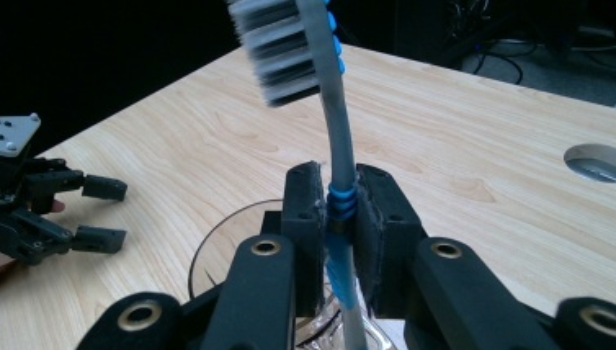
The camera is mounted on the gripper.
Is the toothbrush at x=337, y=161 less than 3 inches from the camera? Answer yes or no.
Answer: No.
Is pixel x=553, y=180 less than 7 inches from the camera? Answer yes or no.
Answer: No.
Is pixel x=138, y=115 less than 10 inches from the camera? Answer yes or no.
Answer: No.
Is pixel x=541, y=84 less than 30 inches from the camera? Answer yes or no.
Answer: No.
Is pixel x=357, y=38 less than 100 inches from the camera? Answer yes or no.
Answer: Yes.
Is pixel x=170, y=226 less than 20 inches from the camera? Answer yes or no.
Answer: Yes.
